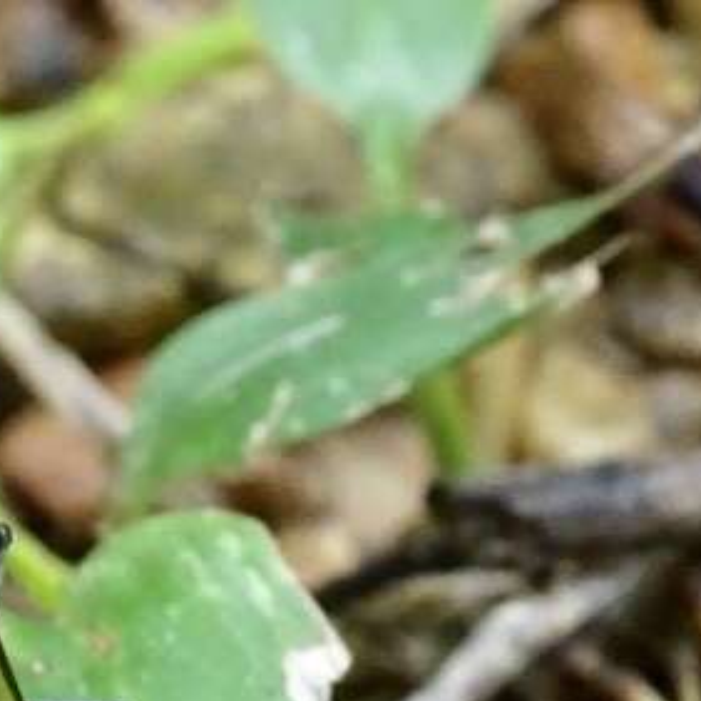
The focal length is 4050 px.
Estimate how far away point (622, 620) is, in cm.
14.0
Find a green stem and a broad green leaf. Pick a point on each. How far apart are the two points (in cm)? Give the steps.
Green stem: at (438, 384), depth ≈ 14.6 cm
Broad green leaf: at (356, 326), depth ≈ 13.3 cm
Difference across the image ≈ 0.5 cm
Depth difference = 14.6 - 13.3 = 1.3 cm
Straight-line distance = sqrt(difference across the image^2 + depth difference^2) = sqrt(0.5^2 + 1.3^2) = 1.4 cm
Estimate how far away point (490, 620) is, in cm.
13.7
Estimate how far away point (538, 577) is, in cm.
13.9
